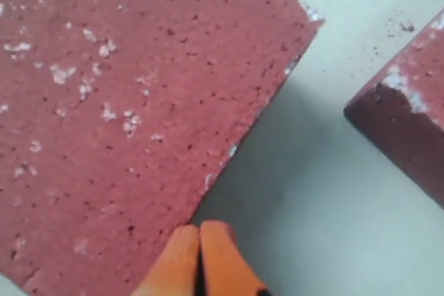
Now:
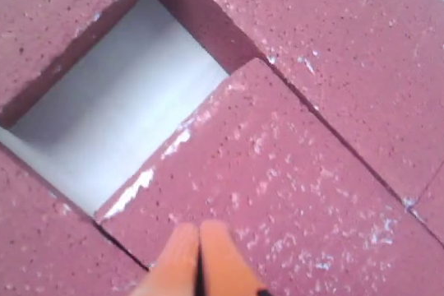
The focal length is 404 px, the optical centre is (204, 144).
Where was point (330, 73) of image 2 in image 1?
out of view
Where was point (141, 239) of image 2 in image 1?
out of view
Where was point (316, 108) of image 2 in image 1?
out of view
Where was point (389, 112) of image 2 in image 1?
out of view
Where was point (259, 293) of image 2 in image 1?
on the gripper
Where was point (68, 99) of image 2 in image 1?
out of view
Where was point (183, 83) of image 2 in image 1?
out of view
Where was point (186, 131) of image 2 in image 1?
out of view
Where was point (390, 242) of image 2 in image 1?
out of view
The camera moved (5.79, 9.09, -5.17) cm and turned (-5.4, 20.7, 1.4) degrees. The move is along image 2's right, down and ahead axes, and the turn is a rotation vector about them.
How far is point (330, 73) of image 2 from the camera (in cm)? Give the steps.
Match in image 1: out of view, so can't triangulate
Depth by eye ≈ 22.4 cm
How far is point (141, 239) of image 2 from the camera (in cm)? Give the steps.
Match in image 1: out of view, so can't triangulate
Depth by eye ≈ 18.8 cm
